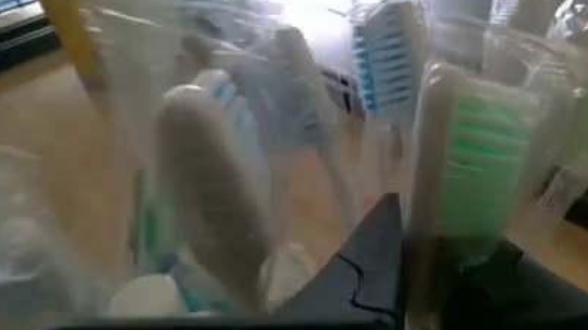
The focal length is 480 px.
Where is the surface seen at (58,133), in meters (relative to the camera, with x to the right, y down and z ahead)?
(-0.196, -0.028, 0.441)

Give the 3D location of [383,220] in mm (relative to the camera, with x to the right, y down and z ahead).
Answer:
(17, 10, 87)

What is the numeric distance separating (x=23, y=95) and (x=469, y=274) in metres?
0.526

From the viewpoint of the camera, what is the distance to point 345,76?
0.392 meters

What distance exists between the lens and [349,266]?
0.070 m

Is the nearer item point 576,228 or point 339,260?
point 339,260

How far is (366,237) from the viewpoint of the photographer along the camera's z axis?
3.18 inches

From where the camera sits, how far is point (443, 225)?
0.247ft

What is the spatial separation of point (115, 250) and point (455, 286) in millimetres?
286

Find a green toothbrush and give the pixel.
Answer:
(484,143)

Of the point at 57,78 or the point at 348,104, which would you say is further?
the point at 57,78

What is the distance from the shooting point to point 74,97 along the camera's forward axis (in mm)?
484

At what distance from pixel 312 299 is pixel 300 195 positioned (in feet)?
0.865

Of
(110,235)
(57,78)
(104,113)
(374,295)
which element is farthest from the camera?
(57,78)

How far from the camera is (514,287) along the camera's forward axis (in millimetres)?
61

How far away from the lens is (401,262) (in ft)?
0.238

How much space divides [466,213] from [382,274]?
0.018 metres

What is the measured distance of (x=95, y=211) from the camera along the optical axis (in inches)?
14.02
